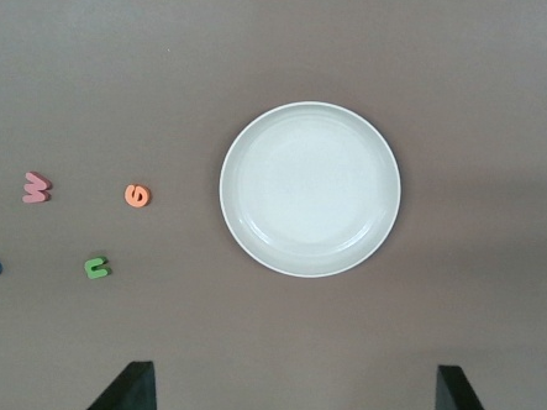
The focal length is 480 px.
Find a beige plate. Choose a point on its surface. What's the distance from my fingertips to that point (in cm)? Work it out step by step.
Where the fingertips would meet: at (300, 375), depth ≈ 16.4 cm
Beige plate: at (310, 188), depth ≈ 54.5 cm
Ahead = object depth - fingertip depth = 54.5 - 16.4 = 38.1 cm
Right of the fingertips ≈ -1.3 cm
Down from the fingertips ≈ -7.5 cm
Distance = sqrt(ahead^2 + right^2 + down^2) = sqrt(38.1^2 + (-1.3)^2 + (-7.5)^2) = 38.9 cm
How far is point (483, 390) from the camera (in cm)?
62.4
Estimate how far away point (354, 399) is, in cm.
62.5
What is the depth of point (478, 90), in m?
0.523
